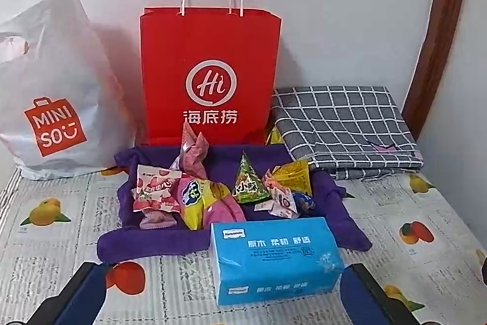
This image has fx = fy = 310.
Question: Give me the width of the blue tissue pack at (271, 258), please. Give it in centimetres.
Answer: 9.7 centimetres

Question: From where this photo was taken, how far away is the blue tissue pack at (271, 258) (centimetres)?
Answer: 33.7 centimetres

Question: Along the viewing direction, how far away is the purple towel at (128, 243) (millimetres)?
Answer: 378 millimetres

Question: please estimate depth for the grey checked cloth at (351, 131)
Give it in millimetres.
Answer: 605 millimetres

